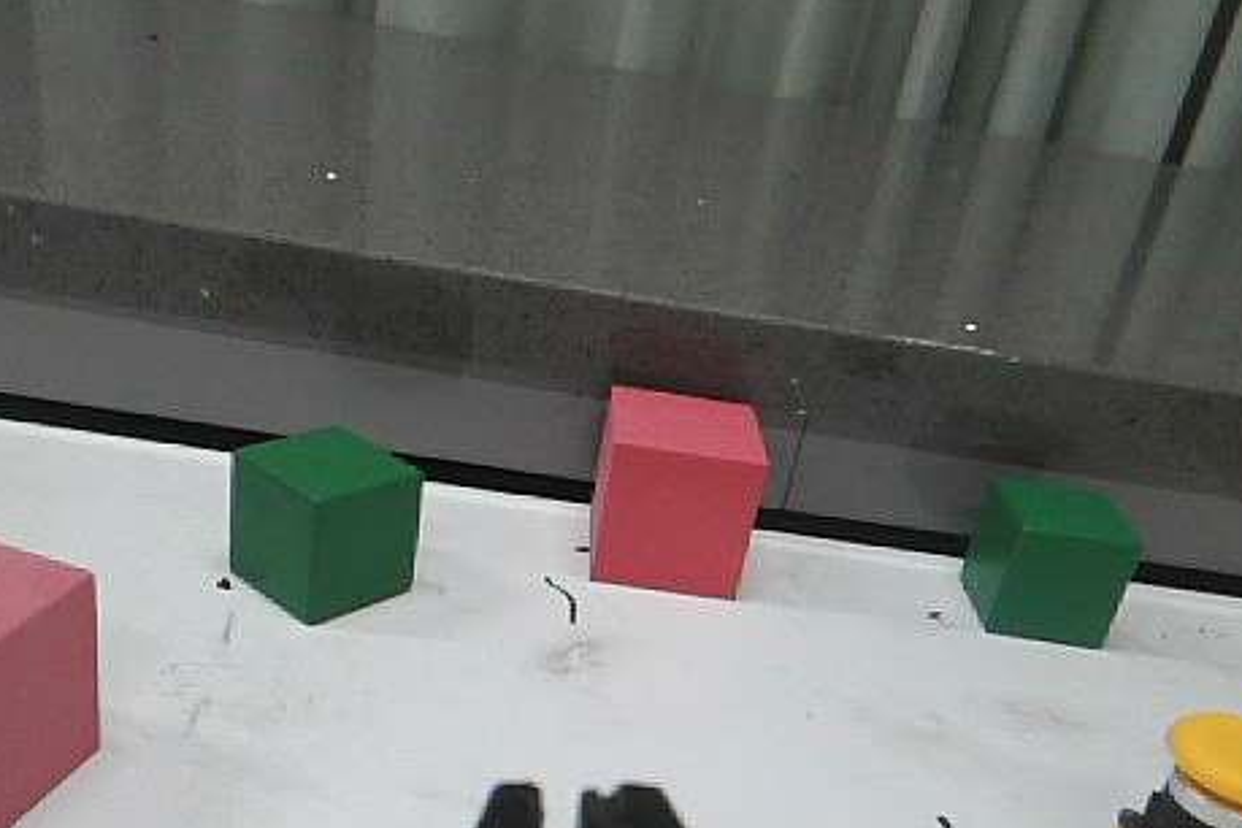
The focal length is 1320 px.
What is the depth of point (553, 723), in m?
0.434
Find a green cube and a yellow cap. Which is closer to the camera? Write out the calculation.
Green cube: at (323, 504), depth: about 44.1 cm
Yellow cap: at (1235, 759), depth: about 33.8 cm
Compare the depths: 33.8 < 44.1
Closer to the camera: yellow cap
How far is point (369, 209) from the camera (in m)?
0.587
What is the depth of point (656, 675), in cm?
47.0
